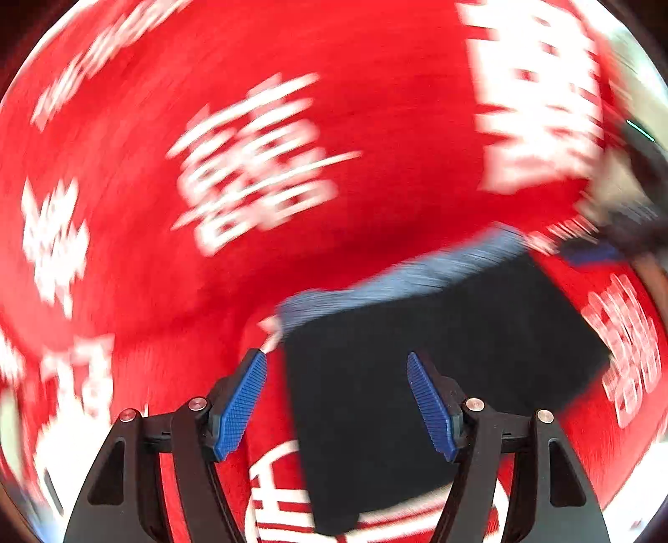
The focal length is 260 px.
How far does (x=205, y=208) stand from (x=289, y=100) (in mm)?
133

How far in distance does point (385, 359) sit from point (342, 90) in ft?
0.771

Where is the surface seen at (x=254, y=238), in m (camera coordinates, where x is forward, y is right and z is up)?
(0.258, -0.084, 0.048)

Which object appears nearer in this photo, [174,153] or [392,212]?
[174,153]

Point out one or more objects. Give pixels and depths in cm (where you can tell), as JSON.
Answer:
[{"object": "dark pants", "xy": [375, 376]}, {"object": "blue-grey ribbed waistband", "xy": [409, 276], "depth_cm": 22.5}, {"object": "red cloth", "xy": [209, 293], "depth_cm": 29.8}]

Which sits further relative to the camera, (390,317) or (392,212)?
(392,212)

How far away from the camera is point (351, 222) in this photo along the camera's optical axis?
273mm

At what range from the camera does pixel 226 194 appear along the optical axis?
0.737 feet

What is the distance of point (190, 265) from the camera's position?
261 millimetres

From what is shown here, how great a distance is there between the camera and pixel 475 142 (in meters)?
0.226

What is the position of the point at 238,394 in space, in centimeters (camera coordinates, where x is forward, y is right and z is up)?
(7.9, -3.3, -3.8)

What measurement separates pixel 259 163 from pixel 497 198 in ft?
0.997

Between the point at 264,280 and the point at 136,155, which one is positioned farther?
the point at 264,280

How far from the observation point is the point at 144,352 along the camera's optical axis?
1.062 ft

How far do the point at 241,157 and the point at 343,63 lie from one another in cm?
12.9

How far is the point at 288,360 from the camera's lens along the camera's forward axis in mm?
220

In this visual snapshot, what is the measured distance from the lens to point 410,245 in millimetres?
321

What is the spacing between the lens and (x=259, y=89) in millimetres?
176
